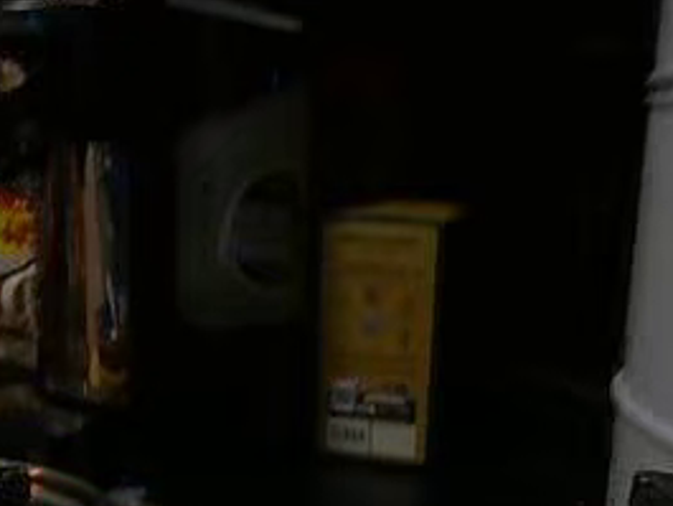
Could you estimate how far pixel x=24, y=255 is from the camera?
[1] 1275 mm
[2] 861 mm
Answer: 2
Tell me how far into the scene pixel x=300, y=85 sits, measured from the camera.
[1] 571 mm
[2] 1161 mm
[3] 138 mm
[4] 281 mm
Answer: 1
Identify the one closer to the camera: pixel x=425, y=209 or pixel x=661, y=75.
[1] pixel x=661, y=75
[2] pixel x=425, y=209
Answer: 1
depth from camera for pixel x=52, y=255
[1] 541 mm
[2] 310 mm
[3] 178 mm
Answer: 1
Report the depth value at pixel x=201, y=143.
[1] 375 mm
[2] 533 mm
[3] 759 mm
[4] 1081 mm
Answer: 2
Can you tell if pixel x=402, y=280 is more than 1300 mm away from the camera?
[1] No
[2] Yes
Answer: 1
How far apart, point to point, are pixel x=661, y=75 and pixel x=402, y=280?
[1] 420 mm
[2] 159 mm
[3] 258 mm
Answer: 3
